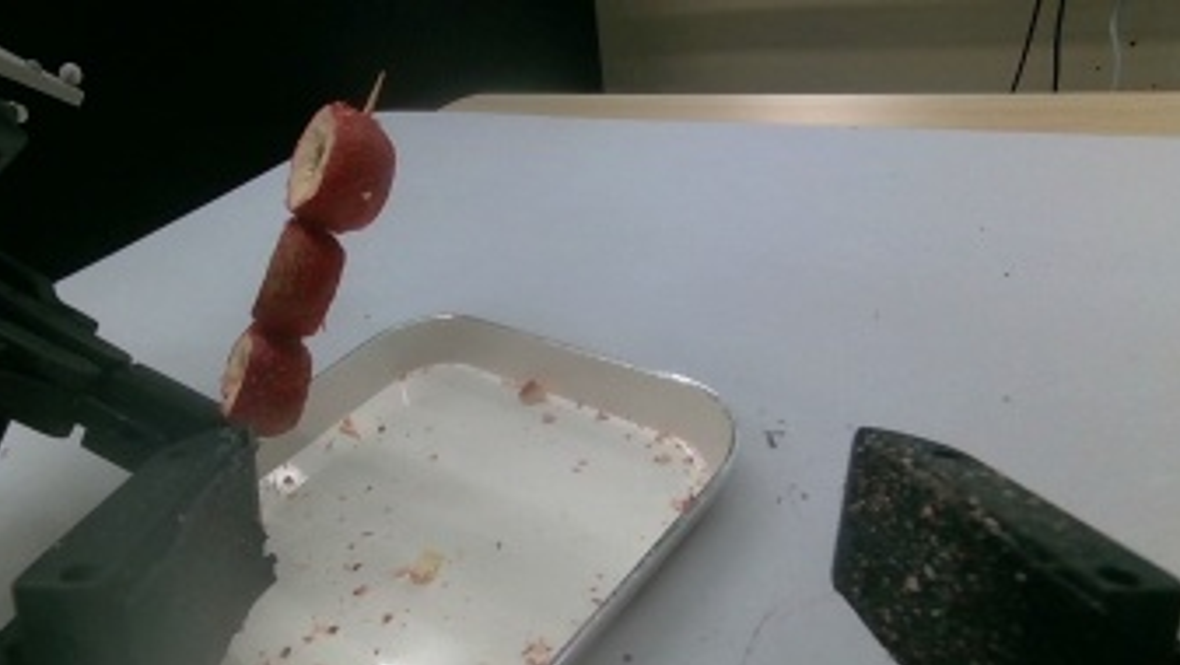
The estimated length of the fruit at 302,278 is 3 cm.
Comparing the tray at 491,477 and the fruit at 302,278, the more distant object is the tray.
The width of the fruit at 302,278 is 2 cm.
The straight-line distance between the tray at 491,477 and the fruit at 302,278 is 8 cm.
